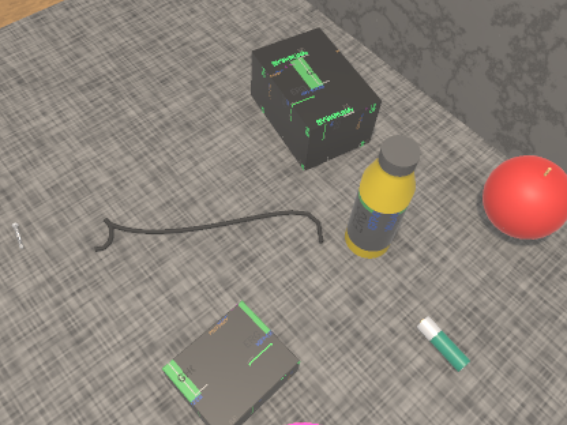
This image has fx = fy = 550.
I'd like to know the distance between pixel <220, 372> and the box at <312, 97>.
About 0.269 meters.
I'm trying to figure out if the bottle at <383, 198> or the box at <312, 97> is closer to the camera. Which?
Looks like the bottle.
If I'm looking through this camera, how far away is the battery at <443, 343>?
The battery at <443, 343> sits about 0.468 meters away.
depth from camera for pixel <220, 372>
I'd estimate 0.430 meters.
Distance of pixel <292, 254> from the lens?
0.520 meters or so.
